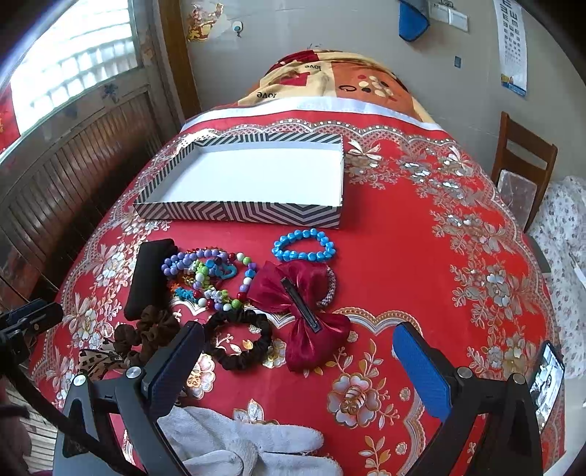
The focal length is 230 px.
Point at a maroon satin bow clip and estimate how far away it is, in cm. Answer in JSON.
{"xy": [300, 304], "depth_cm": 19.2}
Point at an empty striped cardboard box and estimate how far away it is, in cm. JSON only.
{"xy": [238, 214], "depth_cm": 28.1}
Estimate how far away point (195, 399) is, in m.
0.163
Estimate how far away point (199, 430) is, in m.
0.138
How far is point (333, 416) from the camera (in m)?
0.152
